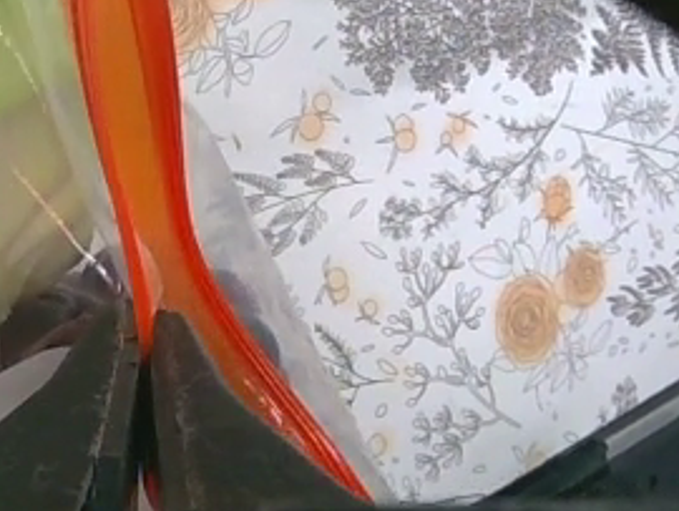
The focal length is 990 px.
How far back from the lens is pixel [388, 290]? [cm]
40.7
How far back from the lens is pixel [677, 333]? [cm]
52.4
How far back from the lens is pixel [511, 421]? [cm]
45.2
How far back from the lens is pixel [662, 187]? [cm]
51.4
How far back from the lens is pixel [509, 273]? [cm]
45.0
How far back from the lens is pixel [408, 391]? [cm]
41.5
